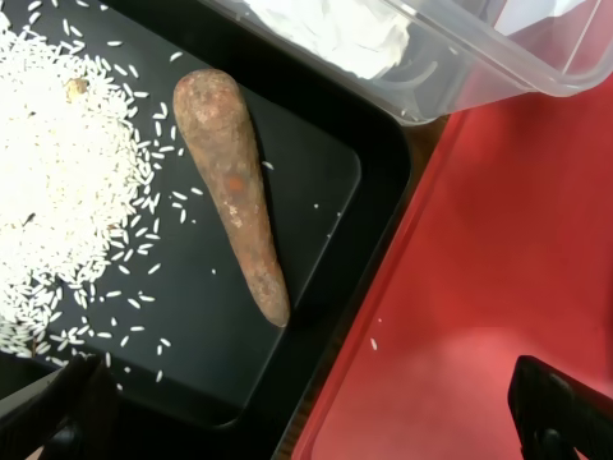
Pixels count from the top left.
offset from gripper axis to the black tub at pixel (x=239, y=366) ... 3.7 cm left; 8.5 cm down.
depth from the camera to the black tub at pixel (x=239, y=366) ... 21.5 cm.
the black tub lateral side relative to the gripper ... Left.
